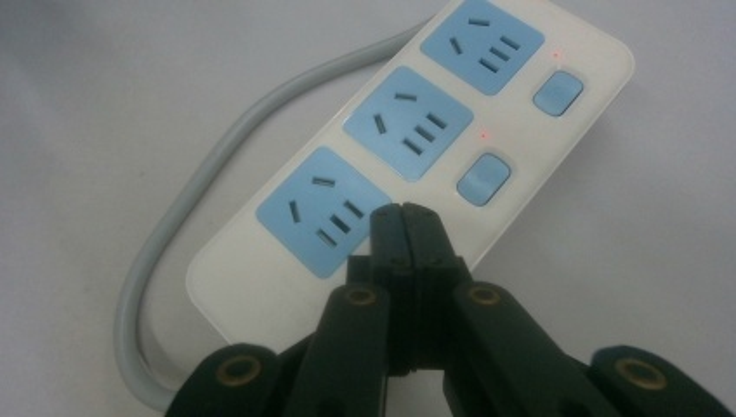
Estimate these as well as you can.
The span of the small blue switch near (561, 91) from edge to edge is 1.1 cm.
